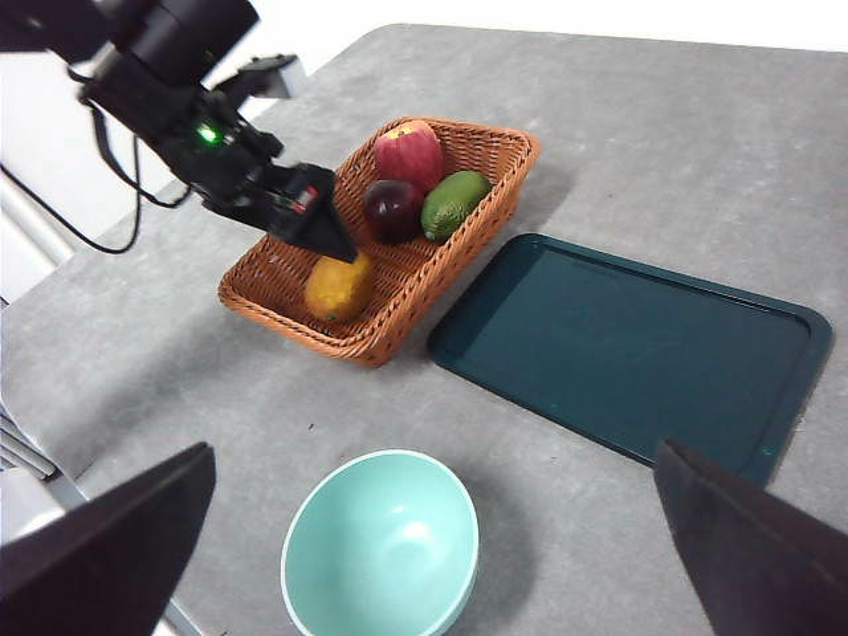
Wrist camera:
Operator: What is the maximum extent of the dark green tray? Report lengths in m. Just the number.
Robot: 0.271
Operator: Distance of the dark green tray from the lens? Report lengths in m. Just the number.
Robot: 0.450
